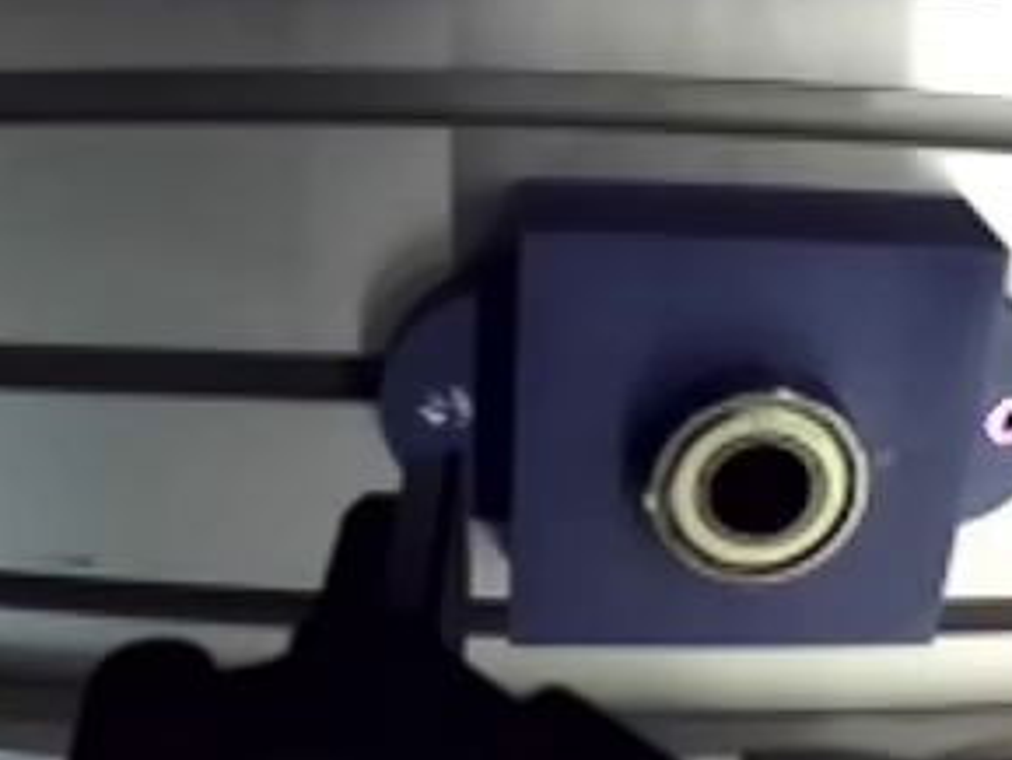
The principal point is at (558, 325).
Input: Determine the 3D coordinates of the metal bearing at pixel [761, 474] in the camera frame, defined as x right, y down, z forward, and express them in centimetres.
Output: (3.1, 2.3, 20.5)
